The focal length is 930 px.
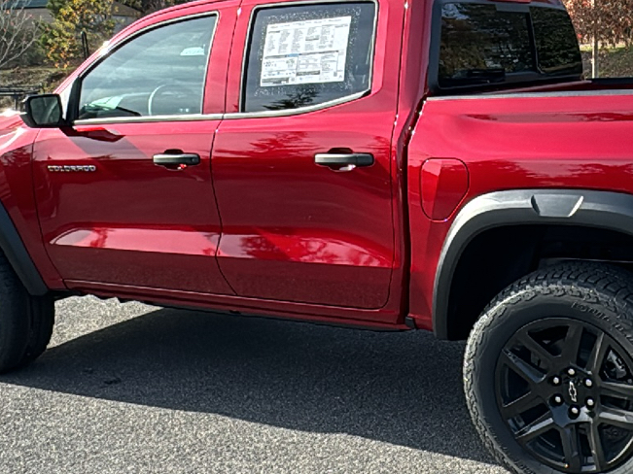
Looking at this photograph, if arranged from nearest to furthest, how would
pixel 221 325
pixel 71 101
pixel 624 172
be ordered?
1. pixel 624 172
2. pixel 71 101
3. pixel 221 325

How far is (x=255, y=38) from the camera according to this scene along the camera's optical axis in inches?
159

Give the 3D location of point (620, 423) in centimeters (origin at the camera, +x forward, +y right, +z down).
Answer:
(299, 101, 63)

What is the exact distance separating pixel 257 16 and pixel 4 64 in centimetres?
3161

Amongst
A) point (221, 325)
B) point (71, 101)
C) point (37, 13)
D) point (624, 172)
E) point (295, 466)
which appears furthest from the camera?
point (37, 13)

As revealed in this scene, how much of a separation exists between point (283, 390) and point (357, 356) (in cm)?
56

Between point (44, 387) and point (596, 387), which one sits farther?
point (44, 387)

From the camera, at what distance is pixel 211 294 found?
4.23 meters

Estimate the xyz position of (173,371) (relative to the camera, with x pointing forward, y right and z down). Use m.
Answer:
(4.96, -0.70, 0.68)

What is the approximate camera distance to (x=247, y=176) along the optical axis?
3877 millimetres

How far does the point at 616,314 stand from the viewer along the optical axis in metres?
2.90

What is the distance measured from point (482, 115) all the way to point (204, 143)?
1316 mm

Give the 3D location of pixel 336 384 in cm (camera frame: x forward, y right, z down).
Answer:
(456, 11, 71)

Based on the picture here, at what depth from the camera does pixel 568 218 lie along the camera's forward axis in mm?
2968

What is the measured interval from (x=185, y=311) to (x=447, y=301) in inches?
118

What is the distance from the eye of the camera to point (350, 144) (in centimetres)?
355

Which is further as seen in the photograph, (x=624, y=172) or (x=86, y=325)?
(x=86, y=325)

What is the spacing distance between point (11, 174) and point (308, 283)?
1.74 metres

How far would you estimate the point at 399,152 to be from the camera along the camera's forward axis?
3.42 metres

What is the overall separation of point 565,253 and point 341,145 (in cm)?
94

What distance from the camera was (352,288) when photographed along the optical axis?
3.69m

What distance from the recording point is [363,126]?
3.54 meters

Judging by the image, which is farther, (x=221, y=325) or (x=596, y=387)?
(x=221, y=325)
